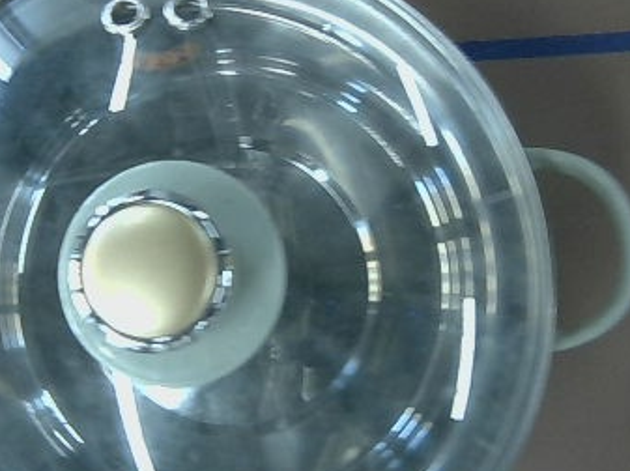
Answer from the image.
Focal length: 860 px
the depth at the beige-gold knob in m?
0.231
the depth at the lid in m?
0.231
What width must the gripper clear to close on the beige-gold knob in m?
0.036
